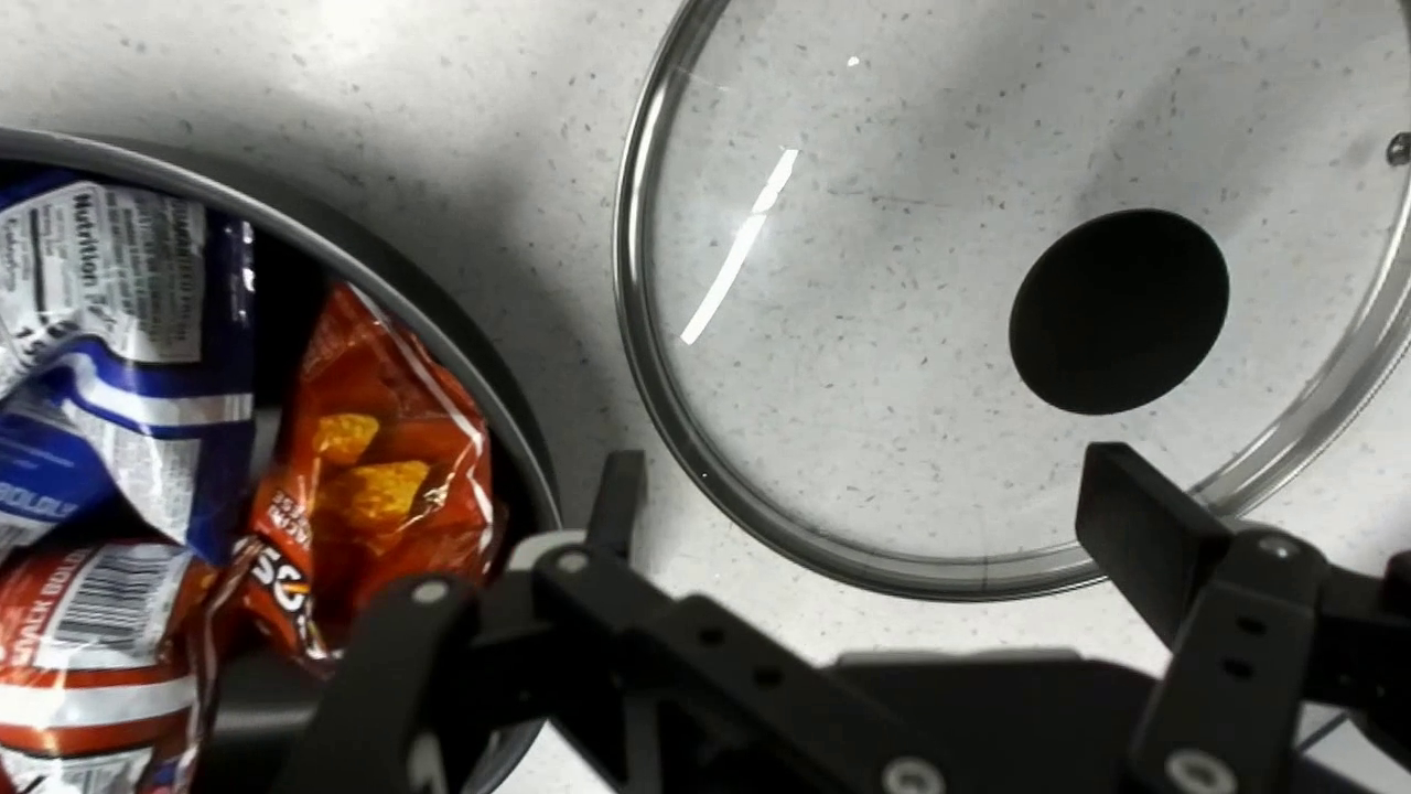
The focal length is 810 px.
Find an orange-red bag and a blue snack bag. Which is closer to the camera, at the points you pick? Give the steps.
Orange-red bag: at (375, 508), depth ≈ 25.5 cm
Blue snack bag: at (125, 263), depth ≈ 21.6 cm
Comparison: 21.6 < 25.5
Answer: blue snack bag
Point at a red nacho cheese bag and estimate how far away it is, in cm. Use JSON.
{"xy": [110, 604], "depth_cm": 25.4}
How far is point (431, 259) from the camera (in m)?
0.270
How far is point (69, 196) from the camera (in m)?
0.209
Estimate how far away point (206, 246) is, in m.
0.227
